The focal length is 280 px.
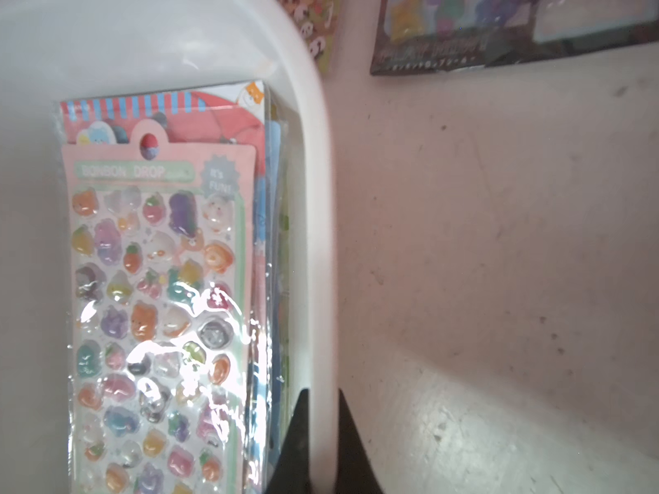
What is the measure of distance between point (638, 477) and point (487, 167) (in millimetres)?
112

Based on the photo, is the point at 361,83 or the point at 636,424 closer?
the point at 636,424

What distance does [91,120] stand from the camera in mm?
115

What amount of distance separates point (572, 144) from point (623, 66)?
1.03 inches

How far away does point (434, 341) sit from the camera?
0.125 m

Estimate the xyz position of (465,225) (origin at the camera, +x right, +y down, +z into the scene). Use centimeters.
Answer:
(5.7, -0.9, 11.9)

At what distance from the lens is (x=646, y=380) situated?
0.097 m

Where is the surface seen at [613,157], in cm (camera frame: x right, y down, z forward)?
(9.8, -2.9, 9.9)

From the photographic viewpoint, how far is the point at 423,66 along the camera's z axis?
123mm

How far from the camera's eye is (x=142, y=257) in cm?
11.8

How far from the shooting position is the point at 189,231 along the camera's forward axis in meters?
0.112

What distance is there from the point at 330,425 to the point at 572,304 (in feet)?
0.323

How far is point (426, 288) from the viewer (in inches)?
4.95

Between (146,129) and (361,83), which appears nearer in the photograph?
(146,129)

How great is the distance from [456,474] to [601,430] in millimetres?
55

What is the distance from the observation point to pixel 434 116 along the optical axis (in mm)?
123

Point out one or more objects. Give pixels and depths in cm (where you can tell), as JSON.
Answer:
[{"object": "storage box", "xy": [318, 214]}, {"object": "pink top sheet", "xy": [159, 299], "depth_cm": 11.8}]

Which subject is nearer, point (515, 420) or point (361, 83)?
point (515, 420)
